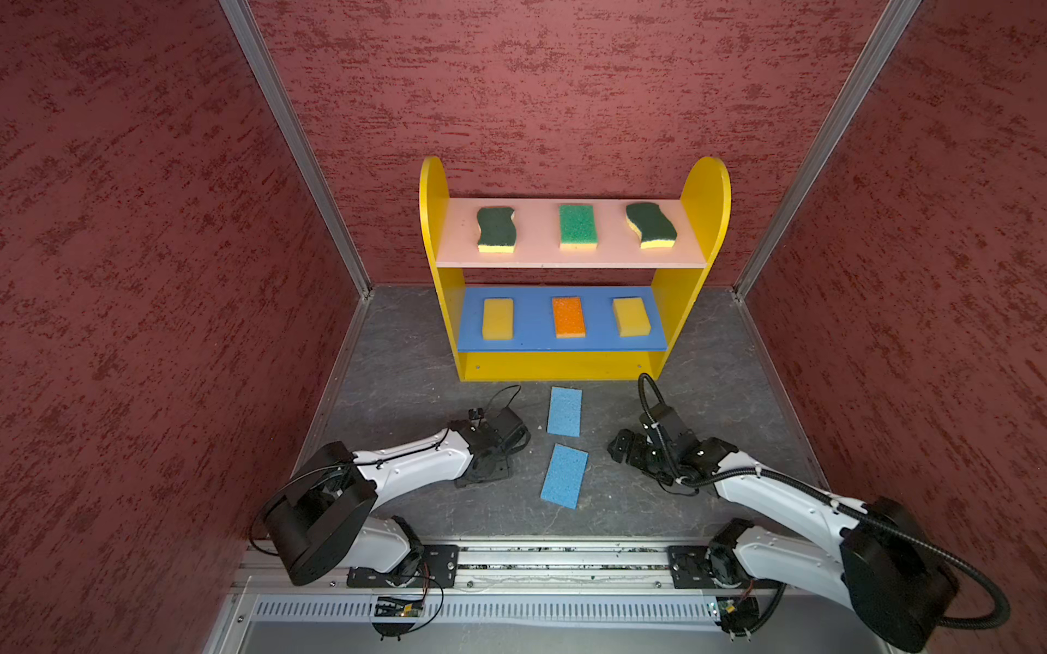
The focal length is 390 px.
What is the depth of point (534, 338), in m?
0.927
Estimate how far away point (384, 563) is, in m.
0.617
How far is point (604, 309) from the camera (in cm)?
98.2
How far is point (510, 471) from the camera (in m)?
0.806
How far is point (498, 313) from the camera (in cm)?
95.9
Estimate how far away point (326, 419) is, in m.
0.985
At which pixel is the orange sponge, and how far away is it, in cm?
(569, 320), 94.3 cm
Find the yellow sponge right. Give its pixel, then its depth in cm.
(633, 319), 93.7 cm
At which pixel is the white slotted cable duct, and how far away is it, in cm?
(361, 609), 72.2 cm
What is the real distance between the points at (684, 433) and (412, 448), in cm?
44.9
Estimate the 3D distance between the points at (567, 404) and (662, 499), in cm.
29.2
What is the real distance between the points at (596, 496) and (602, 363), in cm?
33.3
